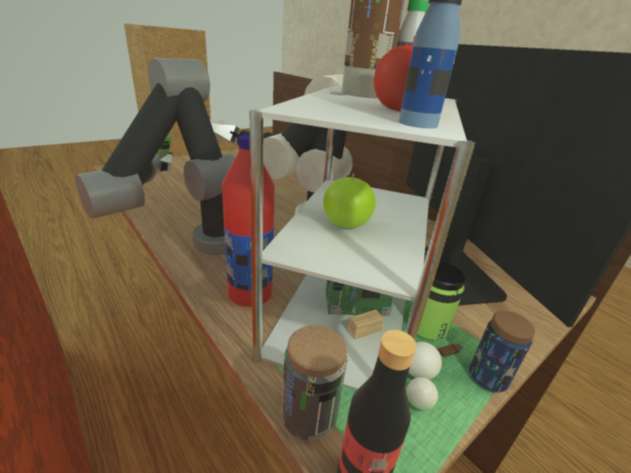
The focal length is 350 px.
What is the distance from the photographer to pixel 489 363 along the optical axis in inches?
20.43

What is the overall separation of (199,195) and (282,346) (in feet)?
1.218

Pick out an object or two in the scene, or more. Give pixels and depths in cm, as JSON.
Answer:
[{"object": "monitor", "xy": [537, 170], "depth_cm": 56.3}, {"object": "bottle", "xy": [379, 411], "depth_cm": 31.8}, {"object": "ball", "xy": [425, 361], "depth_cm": 52.0}]

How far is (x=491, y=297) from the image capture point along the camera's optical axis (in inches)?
28.99

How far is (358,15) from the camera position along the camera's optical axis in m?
0.492

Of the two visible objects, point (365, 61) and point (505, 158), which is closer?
point (365, 61)

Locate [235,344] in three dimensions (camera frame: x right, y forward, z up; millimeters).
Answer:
(-134, 584, -181)

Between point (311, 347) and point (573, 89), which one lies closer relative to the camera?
point (311, 347)

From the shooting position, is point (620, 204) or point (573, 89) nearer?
point (620, 204)

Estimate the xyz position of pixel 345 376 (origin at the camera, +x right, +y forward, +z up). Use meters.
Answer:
(0.047, 0.536, -0.216)

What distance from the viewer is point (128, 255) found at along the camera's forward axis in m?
2.099

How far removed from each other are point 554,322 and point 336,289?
454 millimetres

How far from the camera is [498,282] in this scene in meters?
0.805

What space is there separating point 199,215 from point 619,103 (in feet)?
2.941

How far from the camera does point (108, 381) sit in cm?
135.5

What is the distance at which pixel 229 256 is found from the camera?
623 mm

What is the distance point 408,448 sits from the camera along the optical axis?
45.3 cm

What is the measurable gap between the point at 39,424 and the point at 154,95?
63.9 centimetres
